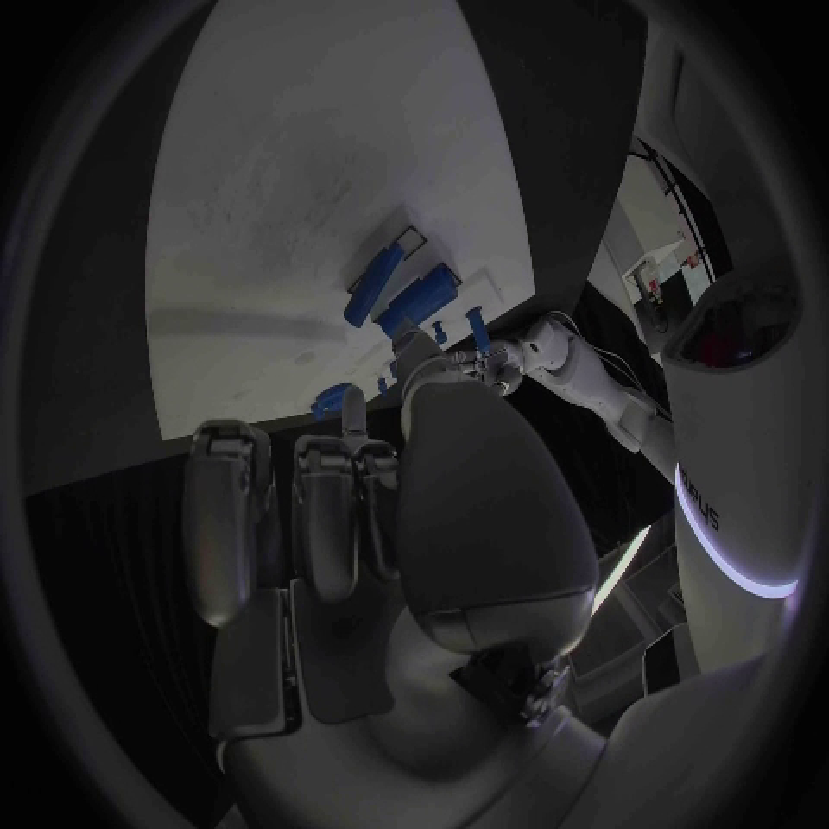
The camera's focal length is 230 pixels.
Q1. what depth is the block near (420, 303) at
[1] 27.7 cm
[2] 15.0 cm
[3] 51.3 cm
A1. 2

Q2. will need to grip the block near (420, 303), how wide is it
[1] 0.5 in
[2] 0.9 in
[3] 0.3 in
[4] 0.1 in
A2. 2

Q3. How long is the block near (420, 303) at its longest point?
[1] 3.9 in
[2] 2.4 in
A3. 2

